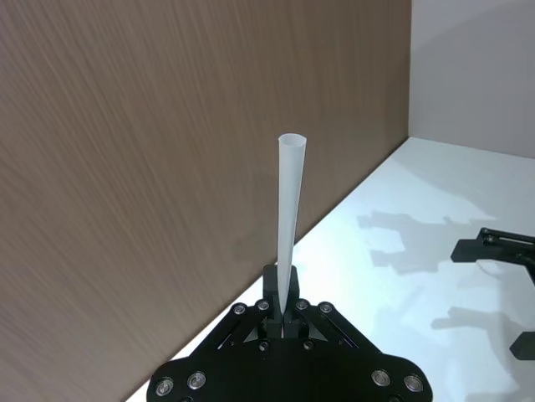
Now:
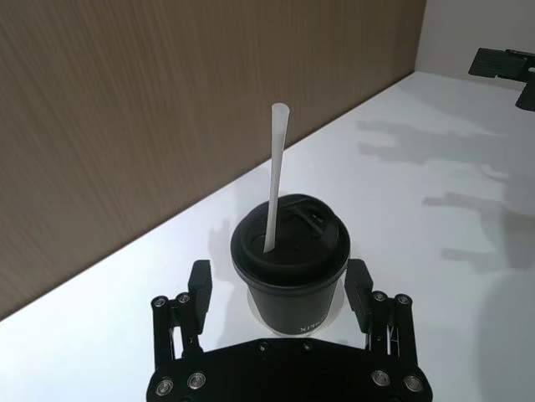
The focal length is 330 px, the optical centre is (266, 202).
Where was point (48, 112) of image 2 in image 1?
[88, 287]
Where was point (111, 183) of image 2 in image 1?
[142, 322]
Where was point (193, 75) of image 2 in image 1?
[204, 218]
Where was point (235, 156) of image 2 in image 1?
[247, 265]
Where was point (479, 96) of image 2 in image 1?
[472, 165]
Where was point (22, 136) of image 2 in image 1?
[69, 311]
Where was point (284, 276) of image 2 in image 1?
out of view
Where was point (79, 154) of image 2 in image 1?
[115, 309]
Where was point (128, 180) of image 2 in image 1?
[156, 315]
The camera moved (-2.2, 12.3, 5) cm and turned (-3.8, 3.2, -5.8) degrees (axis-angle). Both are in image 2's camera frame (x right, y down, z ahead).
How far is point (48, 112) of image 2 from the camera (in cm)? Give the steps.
In image 1: (88, 287)
Lens distortion: small
Corrected for the turn = (88, 287) rotated by (3.8, -3.2, 5.8) degrees = (59, 247)
Parallax in y = 247 − 112 = 135 px
Pixels from centre = 247 − 202 = 45 px
Depth = (focal length × move down − pixels from centre × move ahead) / parallax = (330 × 12.3 − 45 × 5) / 135 = (4059 − 225) / 135 = 3834 / 135 = 28.4 cm
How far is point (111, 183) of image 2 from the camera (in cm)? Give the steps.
In image 1: (142, 322)
Lens distortion: small
Corrected for the turn = (142, 322) rotated by (3.8, -3.2, 5.8) degrees = (113, 286)
Parallax in y = 286 − 183 = 103 px
Pixels from centre = 286 − 202 = 84 px
Depth = (focal length × move down − pixels from centre × move ahead) / parallax = (330 × 12.3 − 84 × 5) / 103 = (4059 − 420) / 103 = 3639 / 103 = 35.3 cm
